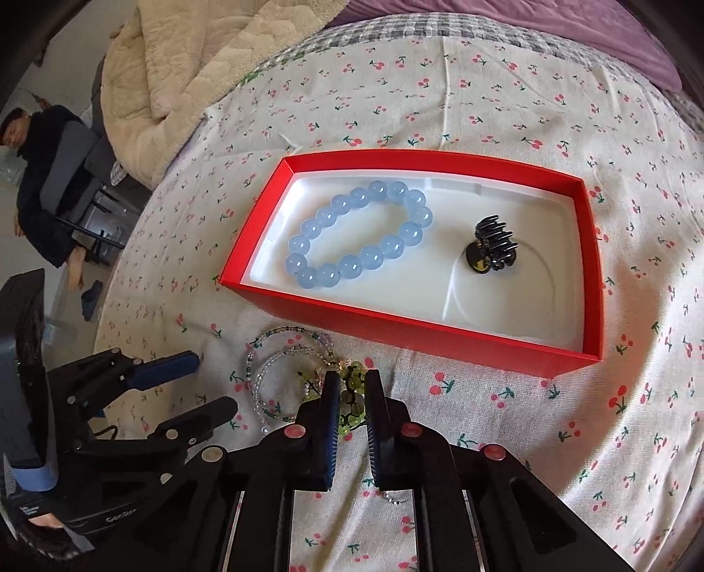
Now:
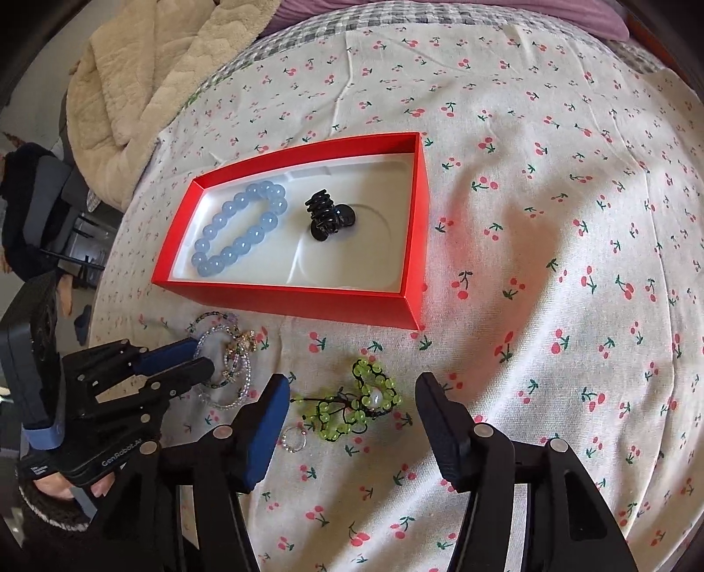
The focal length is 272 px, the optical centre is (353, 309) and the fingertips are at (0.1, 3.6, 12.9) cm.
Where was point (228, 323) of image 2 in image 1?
[318, 345]
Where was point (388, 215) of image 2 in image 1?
[549, 259]
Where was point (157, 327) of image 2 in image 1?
[202, 333]
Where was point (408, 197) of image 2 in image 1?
[572, 245]
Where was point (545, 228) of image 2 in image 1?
[649, 290]
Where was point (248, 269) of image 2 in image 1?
[381, 291]
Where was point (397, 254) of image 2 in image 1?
[563, 307]
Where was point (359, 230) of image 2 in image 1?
[520, 269]
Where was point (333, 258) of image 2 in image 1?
[496, 297]
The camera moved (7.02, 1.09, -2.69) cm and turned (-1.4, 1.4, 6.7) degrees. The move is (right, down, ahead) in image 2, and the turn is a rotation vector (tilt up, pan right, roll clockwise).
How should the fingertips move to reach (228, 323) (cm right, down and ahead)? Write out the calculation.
Same point in image 1: (318, 345)
Lens distortion: too large to triangulate
Estimated depth ≈ 19.4 cm
Right of the camera ≈ -9.7 cm
Down from the camera ≈ 1.0 cm
From the fingertips = (right, down, depth) − fingertips = (-9.7, 1.0, 19.4) − (0.1, 3.6, 12.9) = (-9.8, -2.6, 6.5) cm
Between the fingers? no
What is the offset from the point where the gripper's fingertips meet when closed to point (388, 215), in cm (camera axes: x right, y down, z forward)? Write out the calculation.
Same point in image 1: (549, 259)
Lens distortion: too large to triangulate
Estimated depth ≈ 13.2 cm
Right of the camera ≈ 1.8 cm
Down from the camera ≈ -4.8 cm
From the fingertips = (right, down, depth) − fingertips = (1.8, -4.8, 13.2) − (0.1, 3.6, 12.9) = (1.7, -8.4, 0.3) cm
Between the fingers? no
